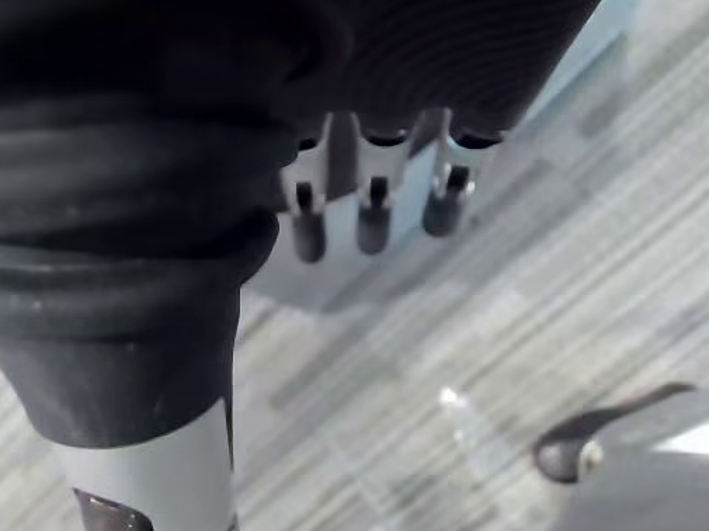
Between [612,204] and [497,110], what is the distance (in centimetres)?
49.3

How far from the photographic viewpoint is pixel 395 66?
0.07 meters

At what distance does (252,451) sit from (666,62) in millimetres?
744

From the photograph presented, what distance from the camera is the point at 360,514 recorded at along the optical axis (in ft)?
1.81

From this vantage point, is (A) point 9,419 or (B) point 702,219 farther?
(A) point 9,419

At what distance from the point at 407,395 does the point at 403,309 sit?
11.4 cm

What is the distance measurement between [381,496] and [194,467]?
550 mm

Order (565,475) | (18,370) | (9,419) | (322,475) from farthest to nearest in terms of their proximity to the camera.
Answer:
(9,419), (322,475), (565,475), (18,370)

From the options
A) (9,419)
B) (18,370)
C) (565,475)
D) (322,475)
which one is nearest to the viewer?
(18,370)

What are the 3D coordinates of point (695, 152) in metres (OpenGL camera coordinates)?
(0.383, 0.126, -0.490)

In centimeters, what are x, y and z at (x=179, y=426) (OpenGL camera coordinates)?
(-2.9, -2.7, -6.8)

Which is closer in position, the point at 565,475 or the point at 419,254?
the point at 565,475

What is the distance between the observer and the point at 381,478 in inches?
21.69

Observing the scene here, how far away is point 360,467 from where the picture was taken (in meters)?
0.56

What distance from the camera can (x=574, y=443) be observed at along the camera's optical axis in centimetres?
47.2

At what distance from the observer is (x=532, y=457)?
0.49m

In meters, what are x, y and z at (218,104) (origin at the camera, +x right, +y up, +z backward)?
(-0.014, 0.016, -0.044)

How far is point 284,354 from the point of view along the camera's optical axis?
0.63m

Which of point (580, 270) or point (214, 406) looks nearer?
point (214, 406)

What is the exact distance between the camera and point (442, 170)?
0.15 m

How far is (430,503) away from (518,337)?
0.24 m

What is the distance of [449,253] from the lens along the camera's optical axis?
0.56m

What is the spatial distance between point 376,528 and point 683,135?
1.982 feet
